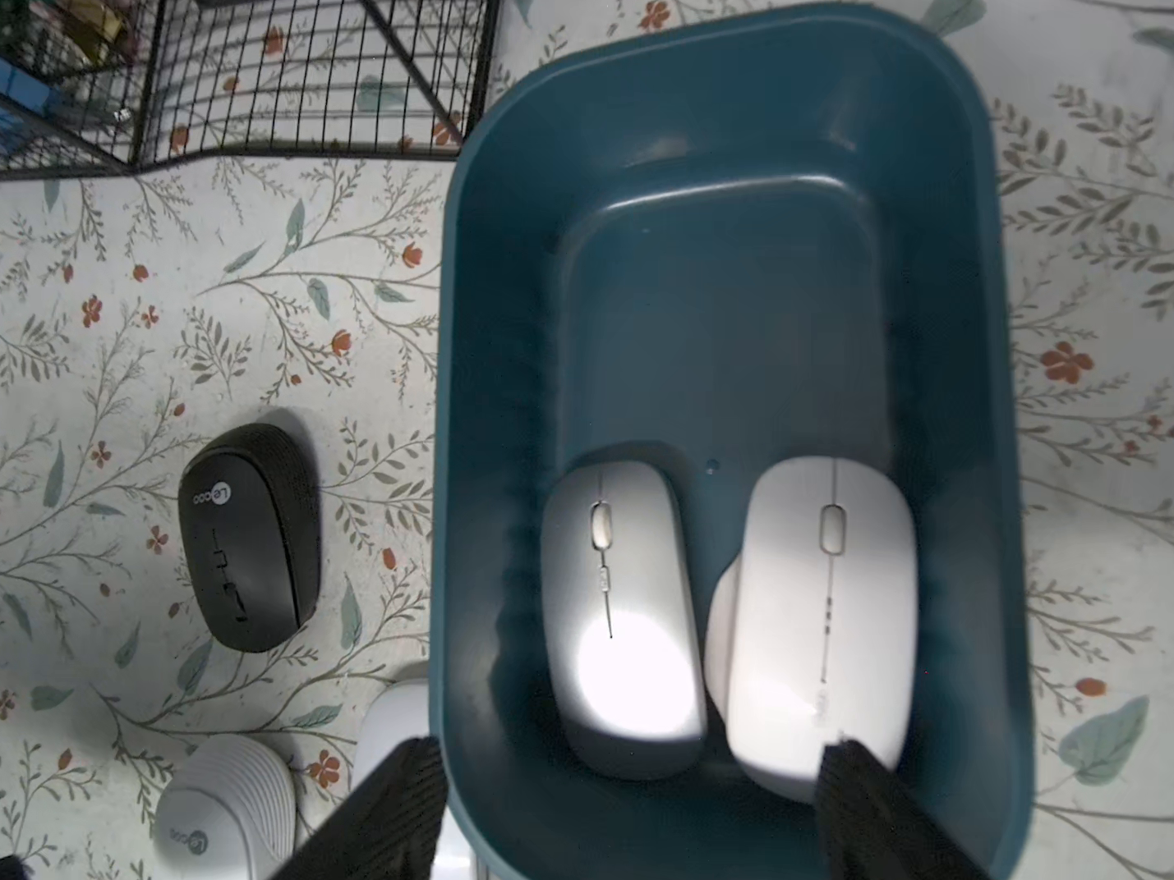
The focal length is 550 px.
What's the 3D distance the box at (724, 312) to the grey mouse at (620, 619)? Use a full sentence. Taking depth into account, the box at (724, 312) and the grey mouse at (620, 619) are 12.0 centimetres apart.
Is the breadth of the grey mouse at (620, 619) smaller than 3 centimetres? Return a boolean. false
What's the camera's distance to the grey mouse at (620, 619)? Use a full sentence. The grey mouse at (620, 619) is at a depth of 20.1 centimetres.
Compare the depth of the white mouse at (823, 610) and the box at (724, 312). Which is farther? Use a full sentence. Of the white mouse at (823, 610) and the box at (724, 312), the one farther from the camera is the box.
